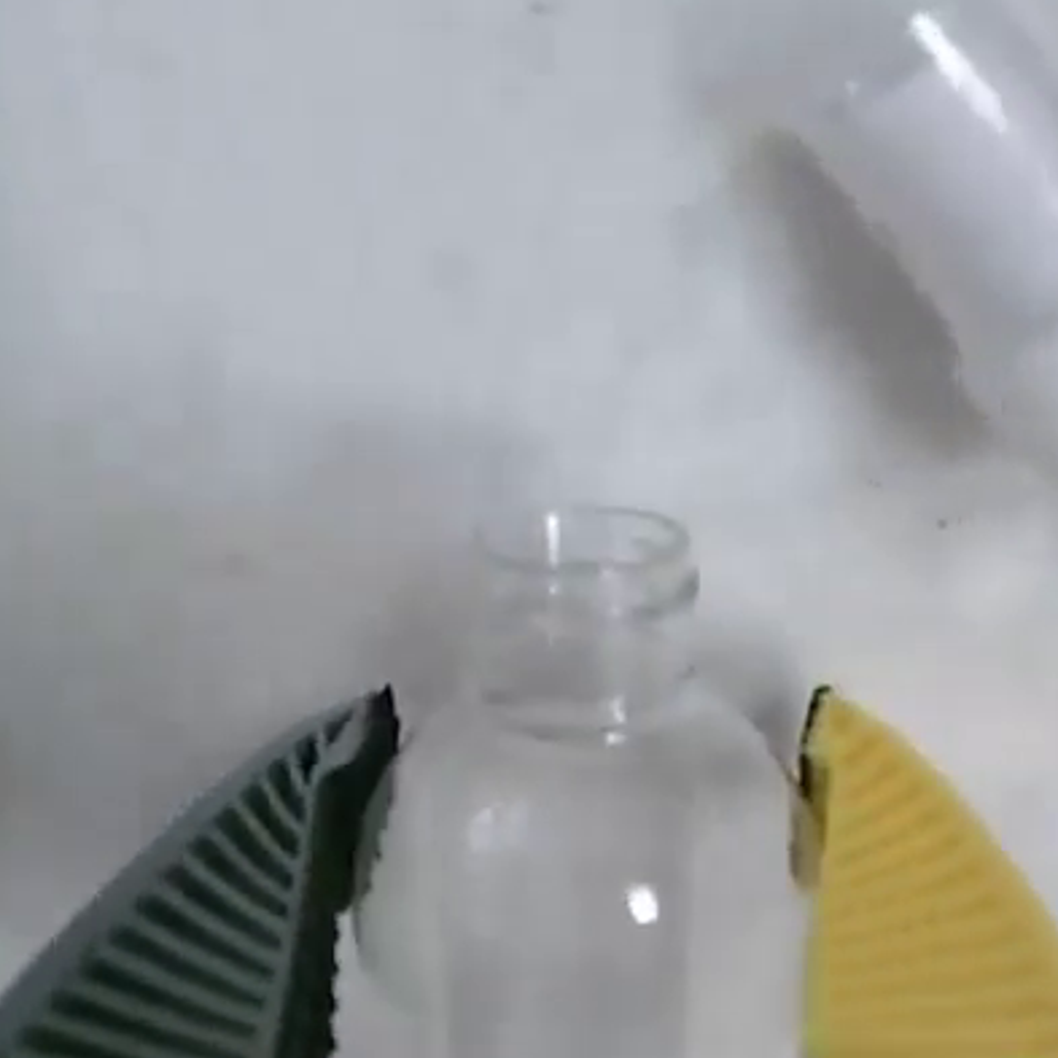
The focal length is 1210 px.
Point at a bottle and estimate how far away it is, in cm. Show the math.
Position in the image: (585, 913)
Endpoints: (378, 850), (784, 850)
Size in pixels = 784 - 378 = 406 px
Real size: about 3.6 cm
Depth = focal length * real size / size in pixels = 1210 * 3.6 / 406 = 10.7 cm
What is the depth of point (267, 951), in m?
0.09
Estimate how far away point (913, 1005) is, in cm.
8.6
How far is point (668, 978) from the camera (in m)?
0.10
